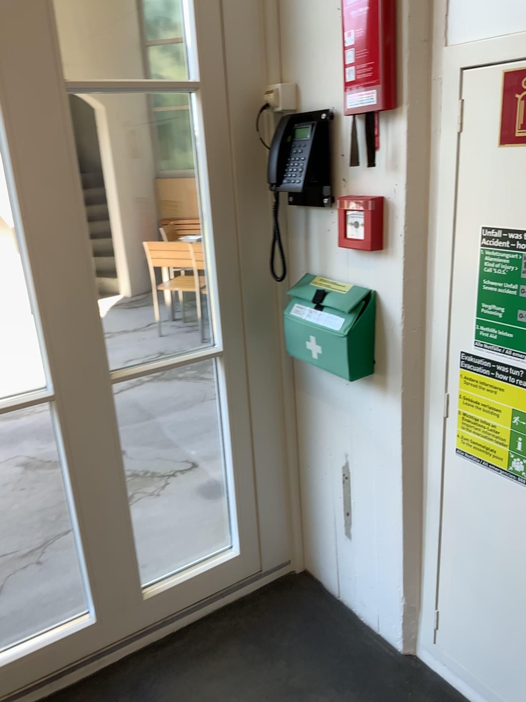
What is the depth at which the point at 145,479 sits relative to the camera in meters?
2.88

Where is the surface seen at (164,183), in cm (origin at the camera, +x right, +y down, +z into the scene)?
(-44, -73, 267)

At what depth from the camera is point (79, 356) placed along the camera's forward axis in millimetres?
1627

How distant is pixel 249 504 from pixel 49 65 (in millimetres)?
1497

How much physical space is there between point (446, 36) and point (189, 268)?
1206mm

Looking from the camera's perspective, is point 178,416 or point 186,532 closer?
point 186,532

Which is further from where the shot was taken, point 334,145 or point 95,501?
point 95,501

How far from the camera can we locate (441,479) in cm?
160

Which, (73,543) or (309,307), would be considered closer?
(309,307)

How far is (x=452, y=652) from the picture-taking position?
1700 millimetres

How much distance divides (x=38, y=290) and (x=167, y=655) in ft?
4.10

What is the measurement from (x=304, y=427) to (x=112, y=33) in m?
2.03

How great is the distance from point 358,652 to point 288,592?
36cm

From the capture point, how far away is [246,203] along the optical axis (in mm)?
1801

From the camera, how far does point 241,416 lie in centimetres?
199

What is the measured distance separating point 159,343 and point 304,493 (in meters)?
1.34

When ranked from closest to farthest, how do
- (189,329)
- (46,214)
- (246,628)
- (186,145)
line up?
(46,214)
(246,628)
(186,145)
(189,329)

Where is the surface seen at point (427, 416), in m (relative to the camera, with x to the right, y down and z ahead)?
(0.45, 0.20, 1.59)

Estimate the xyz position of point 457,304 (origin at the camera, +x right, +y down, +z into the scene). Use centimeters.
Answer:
(47, -9, 141)

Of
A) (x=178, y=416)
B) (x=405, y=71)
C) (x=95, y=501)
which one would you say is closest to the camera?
(x=405, y=71)

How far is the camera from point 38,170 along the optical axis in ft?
4.73

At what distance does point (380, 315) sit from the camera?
158 centimetres

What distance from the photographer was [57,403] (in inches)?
63.7
